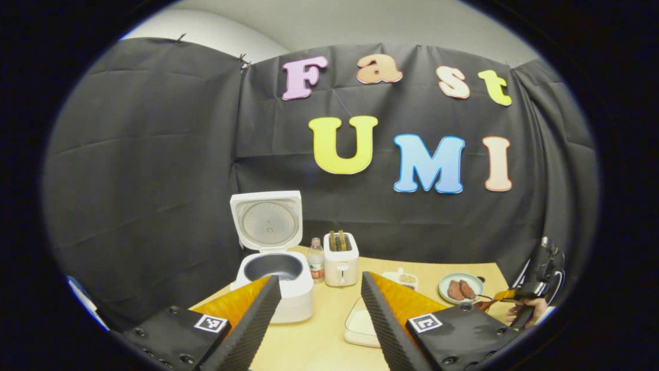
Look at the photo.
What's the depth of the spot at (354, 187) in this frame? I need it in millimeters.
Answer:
995 mm
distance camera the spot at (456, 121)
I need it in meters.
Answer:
0.770 m
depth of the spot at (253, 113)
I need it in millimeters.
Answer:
1153 mm
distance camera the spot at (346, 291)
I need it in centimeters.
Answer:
65.2 cm
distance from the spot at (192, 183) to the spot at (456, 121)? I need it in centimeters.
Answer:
149.8 cm
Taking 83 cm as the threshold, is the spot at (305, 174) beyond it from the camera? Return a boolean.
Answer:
true
